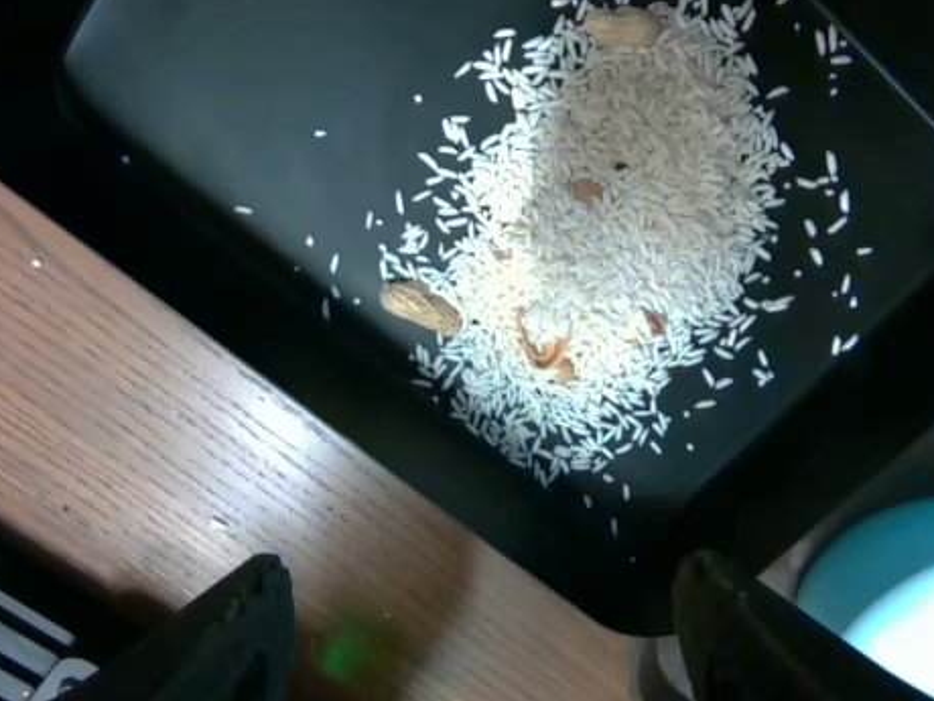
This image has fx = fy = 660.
Q: I need the approach-axis distance from the fingertips to the black tray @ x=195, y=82. In cm, please.
A: Something like 14.4 cm.
Q: The black tray: left or right of the hand?
A: Hmm, left.
Q: For alignment with the black tray, how much vertical motion in the tool frame does the gripper need? In cm, please.
A: Moving 5.9 cm up aligns it.
